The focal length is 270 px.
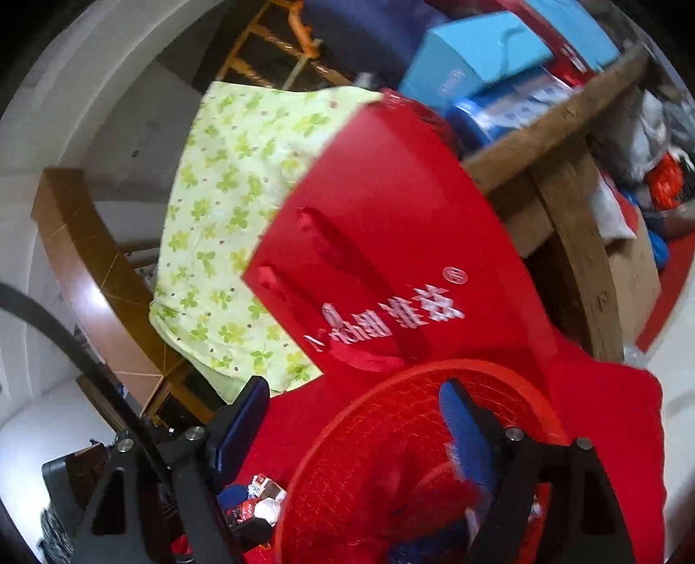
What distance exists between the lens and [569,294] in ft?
1.156

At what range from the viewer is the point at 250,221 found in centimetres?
104.3

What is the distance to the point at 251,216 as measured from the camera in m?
1.038

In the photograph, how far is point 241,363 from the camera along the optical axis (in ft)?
3.464

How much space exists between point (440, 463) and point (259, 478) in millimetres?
410

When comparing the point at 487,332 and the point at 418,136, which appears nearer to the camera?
the point at 418,136

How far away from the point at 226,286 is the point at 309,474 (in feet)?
3.481

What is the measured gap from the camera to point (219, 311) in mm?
1128

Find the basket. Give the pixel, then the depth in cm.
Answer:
(391, 382), 25.1 cm

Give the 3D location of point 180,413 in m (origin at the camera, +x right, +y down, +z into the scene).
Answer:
(-0.889, 0.561, 1.101)

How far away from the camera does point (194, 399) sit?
1.106 meters

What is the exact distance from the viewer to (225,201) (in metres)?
1.032

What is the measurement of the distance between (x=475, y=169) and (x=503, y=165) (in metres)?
0.040

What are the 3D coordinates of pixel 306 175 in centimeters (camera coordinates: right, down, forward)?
(-3.7, -10.6, 19.8)

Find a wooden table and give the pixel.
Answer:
(556,143)

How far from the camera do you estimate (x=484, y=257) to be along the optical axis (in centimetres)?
16.6

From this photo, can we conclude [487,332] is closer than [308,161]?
Yes

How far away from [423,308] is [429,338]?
38mm

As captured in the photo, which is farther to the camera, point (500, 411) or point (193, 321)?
point (193, 321)
